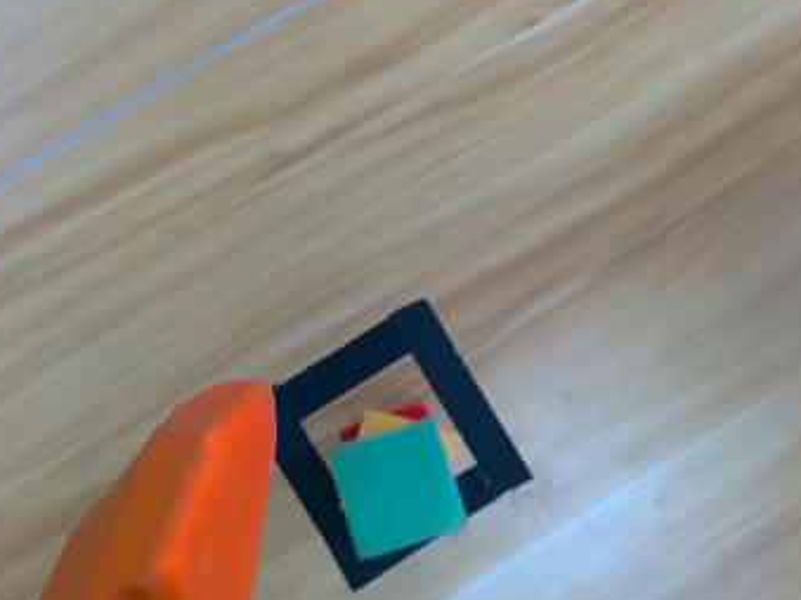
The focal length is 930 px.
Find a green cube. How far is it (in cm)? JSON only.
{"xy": [395, 494], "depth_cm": 32.8}
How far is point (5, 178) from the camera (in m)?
0.443
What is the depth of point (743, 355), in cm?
45.9
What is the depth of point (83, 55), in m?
0.446
